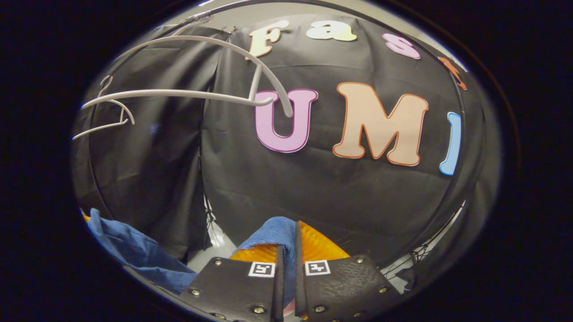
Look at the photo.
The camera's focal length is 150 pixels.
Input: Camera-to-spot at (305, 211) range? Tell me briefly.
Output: Somewhere near 0.557 m.
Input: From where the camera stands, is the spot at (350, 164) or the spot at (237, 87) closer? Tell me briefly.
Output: The spot at (350, 164) is in front.
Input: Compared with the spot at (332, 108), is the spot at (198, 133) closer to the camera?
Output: No
